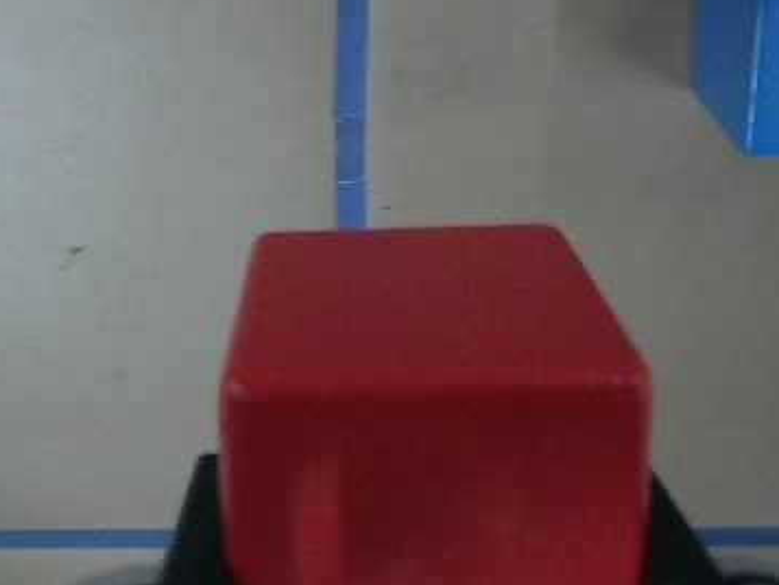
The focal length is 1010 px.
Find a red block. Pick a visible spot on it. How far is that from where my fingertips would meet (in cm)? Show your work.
Where the fingertips would meet: at (418, 508), depth ≈ 16.0 cm
Red block: at (437, 389), depth ≈ 11.7 cm
Forward = object depth − fingertip depth = 11.7 − 16.0 = -4.3 cm
Right of the fingertips ≈ -0.1 cm
Down from the fingertips ≈ -2.9 cm
Distance = √(forward² + right² + down²) = √((-4.3)² + (-0.1)² + (-2.9)²) = 5.2 cm
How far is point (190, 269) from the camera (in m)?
0.35
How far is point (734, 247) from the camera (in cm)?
34.1
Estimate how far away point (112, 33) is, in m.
0.31
